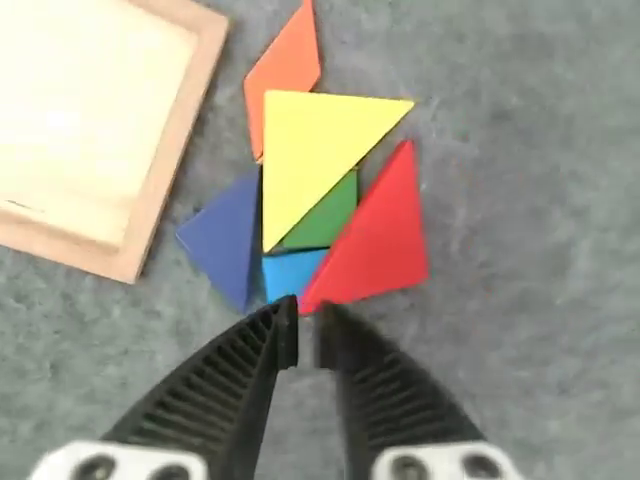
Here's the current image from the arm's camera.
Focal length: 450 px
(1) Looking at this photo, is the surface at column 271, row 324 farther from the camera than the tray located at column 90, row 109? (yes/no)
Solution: No.
